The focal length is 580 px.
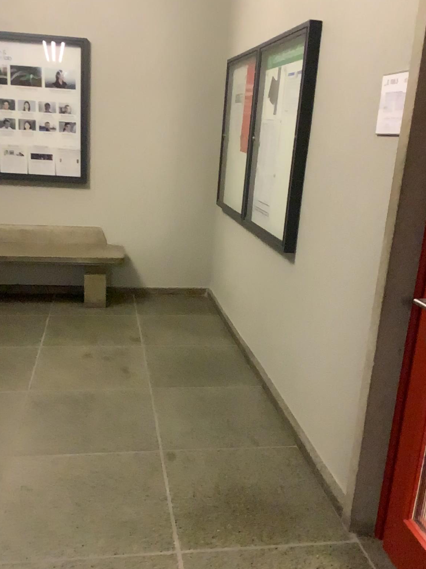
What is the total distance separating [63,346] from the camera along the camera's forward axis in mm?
3888

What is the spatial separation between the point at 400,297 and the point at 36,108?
371cm

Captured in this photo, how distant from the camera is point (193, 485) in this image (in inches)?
98.6

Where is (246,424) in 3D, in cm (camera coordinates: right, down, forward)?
(17, 73, 306)

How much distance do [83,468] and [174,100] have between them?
3.36 meters

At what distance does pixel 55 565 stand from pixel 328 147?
6.71 feet

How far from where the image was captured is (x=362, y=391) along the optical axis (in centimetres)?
219

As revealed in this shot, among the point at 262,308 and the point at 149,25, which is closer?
the point at 262,308

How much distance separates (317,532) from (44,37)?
4149mm

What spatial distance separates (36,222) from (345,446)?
11.3ft

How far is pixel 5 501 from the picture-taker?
2.30 meters

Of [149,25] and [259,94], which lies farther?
[149,25]

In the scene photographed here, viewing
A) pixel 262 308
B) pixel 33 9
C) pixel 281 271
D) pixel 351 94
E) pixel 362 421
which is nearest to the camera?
pixel 362 421

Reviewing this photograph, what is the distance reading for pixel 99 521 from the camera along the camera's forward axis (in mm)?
2228

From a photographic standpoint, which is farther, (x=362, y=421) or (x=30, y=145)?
(x=30, y=145)

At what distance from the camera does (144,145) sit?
494 cm

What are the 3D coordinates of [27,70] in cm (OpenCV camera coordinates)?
(-149, -172, 468)

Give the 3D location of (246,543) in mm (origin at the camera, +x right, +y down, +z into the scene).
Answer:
(123, 962, 2171)

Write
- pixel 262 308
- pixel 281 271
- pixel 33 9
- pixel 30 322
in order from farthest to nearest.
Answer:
pixel 33 9 > pixel 30 322 > pixel 262 308 > pixel 281 271

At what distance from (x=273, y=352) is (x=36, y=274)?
2226mm

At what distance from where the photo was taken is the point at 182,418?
3.07 meters

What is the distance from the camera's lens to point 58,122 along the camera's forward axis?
4.77 meters

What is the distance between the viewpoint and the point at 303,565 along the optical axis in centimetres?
208
